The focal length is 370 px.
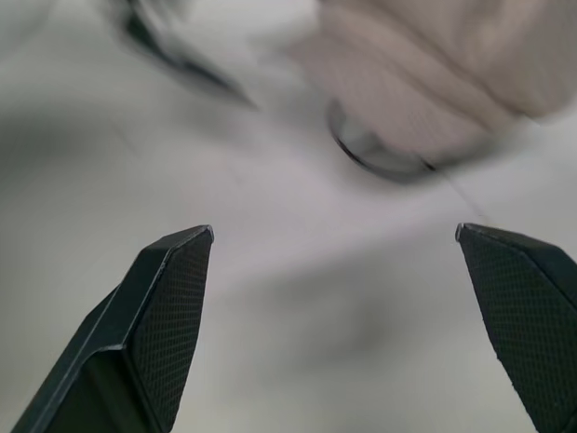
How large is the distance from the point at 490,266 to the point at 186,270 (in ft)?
0.23

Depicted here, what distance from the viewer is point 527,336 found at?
0.07 m

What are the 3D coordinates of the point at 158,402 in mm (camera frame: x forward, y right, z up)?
(65, -23, -34)

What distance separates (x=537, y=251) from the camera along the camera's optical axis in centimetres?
7.4

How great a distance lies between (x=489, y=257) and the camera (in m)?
0.09

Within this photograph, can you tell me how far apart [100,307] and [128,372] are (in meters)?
0.01

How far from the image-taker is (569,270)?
68mm

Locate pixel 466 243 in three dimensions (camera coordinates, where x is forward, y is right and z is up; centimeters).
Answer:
(9.9, 4.8, -0.7)

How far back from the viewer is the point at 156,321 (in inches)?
2.56

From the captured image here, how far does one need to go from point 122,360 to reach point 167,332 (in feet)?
0.04

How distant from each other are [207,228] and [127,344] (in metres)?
0.04

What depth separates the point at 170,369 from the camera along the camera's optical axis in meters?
0.07

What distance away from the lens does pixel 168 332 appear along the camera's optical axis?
0.07m

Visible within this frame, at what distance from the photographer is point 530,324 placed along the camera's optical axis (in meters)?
0.07

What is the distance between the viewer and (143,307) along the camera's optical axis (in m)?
0.06

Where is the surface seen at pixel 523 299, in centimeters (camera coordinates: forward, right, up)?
(7.5, 4.8, -1.7)

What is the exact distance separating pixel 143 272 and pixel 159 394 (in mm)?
22

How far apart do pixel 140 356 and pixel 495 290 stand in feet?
0.25
